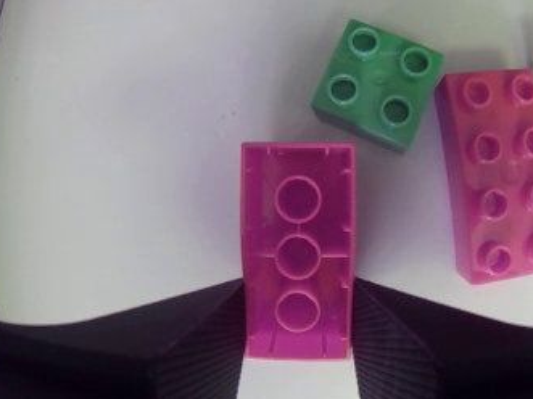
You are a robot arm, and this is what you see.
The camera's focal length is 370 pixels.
The large pink-red brick near [297, 242] is approximately 3.3 centimeters in width.
The range from the camera to the large pink brick near [499, 174] is 9.4 centimeters.
A string stretched from the small green brick near [377, 84] to the large pink brick near [499, 174] would measure 4.4 centimeters.
